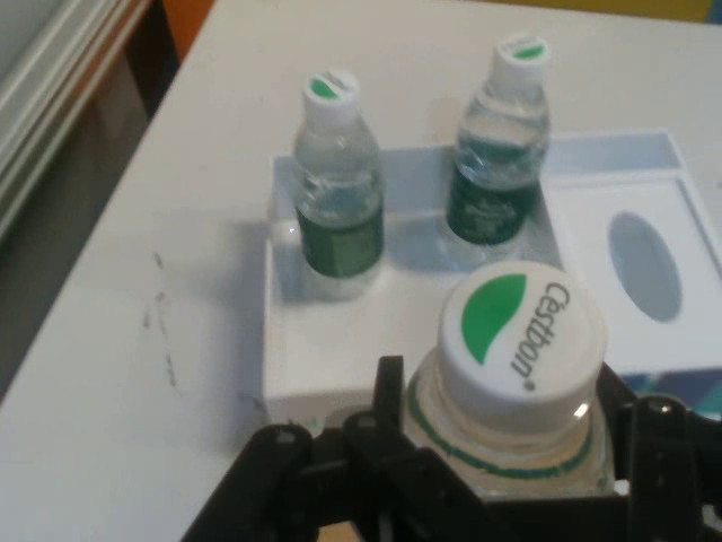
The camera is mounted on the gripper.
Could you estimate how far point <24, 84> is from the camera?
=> 69.0 cm
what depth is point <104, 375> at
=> 48.4 cm
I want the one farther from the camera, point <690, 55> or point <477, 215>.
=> Point <690, 55>
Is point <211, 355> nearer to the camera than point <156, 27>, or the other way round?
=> Point <211, 355>
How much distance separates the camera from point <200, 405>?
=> 47.0 cm
